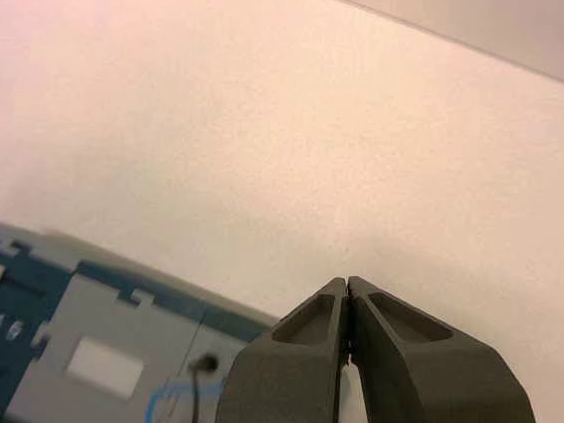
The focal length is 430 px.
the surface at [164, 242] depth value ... 41.2 cm
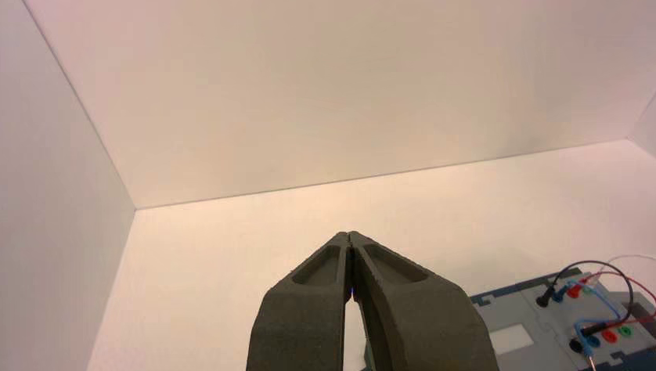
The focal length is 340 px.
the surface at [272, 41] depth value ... 51.2 cm
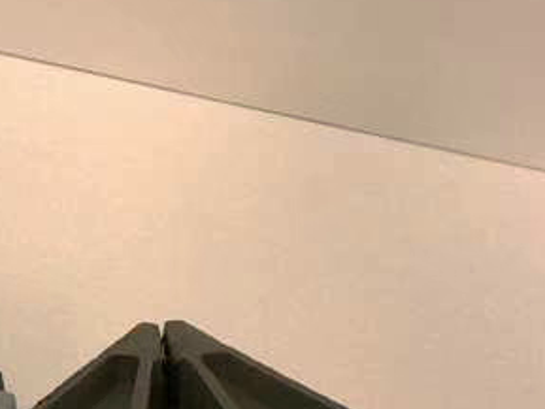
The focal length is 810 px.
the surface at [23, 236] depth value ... 55.6 cm
